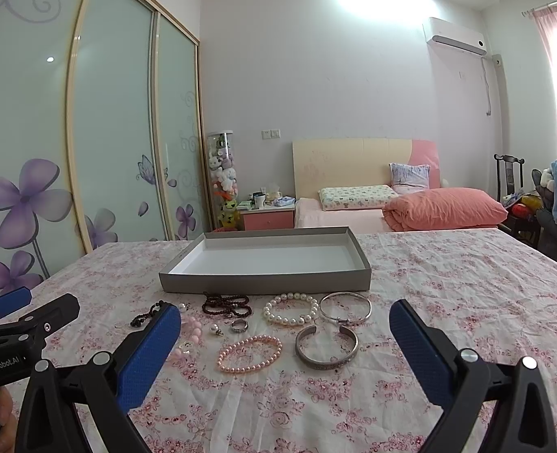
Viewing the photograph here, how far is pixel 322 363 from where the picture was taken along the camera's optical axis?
8.37 inches

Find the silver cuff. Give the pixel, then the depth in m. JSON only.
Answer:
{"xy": [326, 346], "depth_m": 0.244}

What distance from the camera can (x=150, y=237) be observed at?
150.1 cm

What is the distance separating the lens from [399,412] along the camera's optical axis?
14.6 cm

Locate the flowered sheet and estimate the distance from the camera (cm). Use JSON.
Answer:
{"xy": [286, 415], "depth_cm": 16.3}

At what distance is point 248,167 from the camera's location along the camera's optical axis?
7.865 ft

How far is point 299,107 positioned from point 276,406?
7.893ft

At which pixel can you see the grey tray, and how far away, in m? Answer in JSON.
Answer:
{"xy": [264, 283], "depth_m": 0.346}

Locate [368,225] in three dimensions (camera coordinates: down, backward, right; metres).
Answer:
(-0.007, -1.533, 0.573)

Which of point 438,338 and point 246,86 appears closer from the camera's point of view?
point 438,338

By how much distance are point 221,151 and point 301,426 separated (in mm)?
2252

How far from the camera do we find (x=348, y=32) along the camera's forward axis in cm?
191.2

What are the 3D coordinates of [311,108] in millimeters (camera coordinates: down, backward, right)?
(-1124, -2193, 303)

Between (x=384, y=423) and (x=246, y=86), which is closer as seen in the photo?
(x=384, y=423)

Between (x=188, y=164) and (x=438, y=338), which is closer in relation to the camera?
(x=438, y=338)

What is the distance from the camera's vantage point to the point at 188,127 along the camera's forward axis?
2.040 m

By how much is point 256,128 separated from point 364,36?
1499 mm

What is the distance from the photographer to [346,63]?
2024 millimetres

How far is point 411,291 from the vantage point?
316 millimetres

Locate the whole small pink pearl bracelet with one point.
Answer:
(249,353)

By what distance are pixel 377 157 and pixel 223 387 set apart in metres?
2.364
